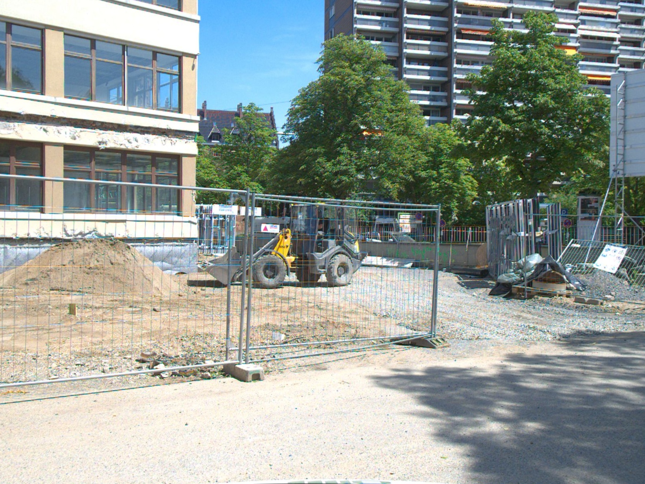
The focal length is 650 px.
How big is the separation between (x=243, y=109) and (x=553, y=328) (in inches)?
1534

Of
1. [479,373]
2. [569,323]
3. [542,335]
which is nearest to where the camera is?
[479,373]

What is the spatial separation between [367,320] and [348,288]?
6.09 meters

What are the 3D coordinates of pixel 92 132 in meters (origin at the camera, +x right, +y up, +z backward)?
(-9.17, 4.15, -25.62)

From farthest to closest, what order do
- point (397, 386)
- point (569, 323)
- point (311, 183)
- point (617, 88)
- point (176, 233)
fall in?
point (311, 183) > point (176, 233) > point (617, 88) > point (569, 323) > point (397, 386)

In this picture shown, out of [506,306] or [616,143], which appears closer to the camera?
[506,306]

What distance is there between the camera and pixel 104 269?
15.9 m

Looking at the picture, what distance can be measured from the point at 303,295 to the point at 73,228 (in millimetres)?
12382

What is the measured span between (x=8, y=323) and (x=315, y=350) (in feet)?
17.9

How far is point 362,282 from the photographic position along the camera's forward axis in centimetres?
2120

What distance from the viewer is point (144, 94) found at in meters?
31.9

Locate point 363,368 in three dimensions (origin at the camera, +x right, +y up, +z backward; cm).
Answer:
(49, -143, -771)

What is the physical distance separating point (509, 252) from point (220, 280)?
844 cm

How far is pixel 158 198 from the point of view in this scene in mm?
30917

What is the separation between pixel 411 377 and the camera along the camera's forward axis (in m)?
7.28

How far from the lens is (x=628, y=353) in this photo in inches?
358

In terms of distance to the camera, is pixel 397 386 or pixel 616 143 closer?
pixel 397 386

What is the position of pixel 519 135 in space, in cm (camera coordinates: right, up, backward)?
(883, 458, -2952)

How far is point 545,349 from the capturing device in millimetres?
9542

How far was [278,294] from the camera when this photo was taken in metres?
16.5

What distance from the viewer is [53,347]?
28.6 feet

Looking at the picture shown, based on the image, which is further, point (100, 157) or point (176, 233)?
point (176, 233)

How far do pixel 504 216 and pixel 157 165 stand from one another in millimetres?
17497
